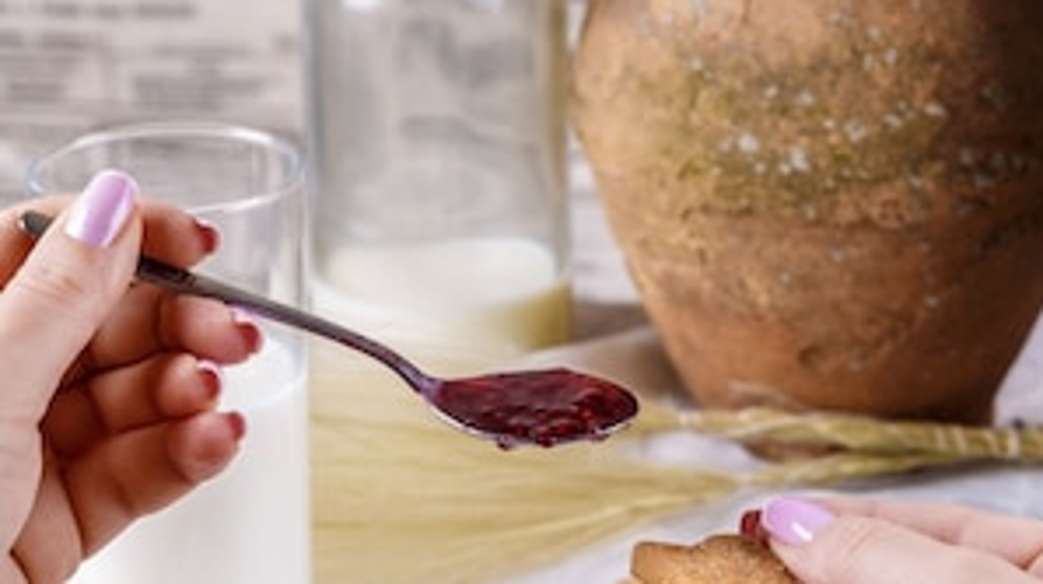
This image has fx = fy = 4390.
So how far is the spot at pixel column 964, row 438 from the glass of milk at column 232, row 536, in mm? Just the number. 229
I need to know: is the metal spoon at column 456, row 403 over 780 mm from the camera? Yes.
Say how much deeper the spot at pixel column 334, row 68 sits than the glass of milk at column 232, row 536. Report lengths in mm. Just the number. 199
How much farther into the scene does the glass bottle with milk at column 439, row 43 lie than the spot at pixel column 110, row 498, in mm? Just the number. 231
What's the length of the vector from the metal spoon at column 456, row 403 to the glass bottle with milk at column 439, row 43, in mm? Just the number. 222
